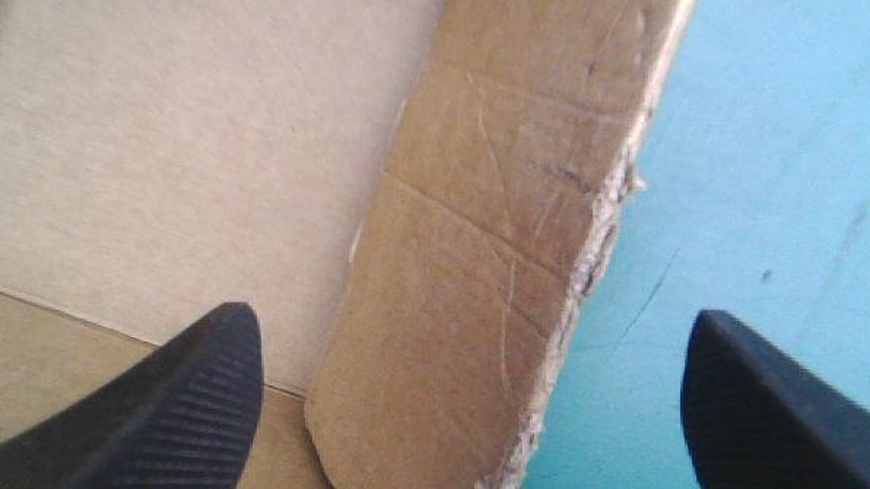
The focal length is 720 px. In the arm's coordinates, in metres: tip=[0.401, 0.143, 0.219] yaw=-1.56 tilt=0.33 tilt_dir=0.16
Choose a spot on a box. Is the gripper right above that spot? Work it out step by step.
Box: at (352, 107)
Where the gripper would land: (487, 245)
Offset right in the image: about -0.048 m
Offset up in the image: about 0.049 m
Image right, in the arm's axes = (cos(yaw), sin(yaw)) = (cos(-1.56), sin(-1.56)) = (0.011, -1.000)
Image up, in the arm's axes = (-sin(yaw), cos(yaw)) = (1.000, 0.011)
Move = offset right * image right + offset up * image up = -0.048 * (0.011, -1.000) + 0.049 * (1.000, 0.011) = (0.048, 0.049) m
Goal = tip + move = (0.401, 0.143) + (0.048, 0.049) = (0.449, 0.192) m
Distance to move = sqrt(0.048^2 + 0.049^2) = 0.069 m
Lined up (within 0.02 m)? 0.069 >= 0.02, so no
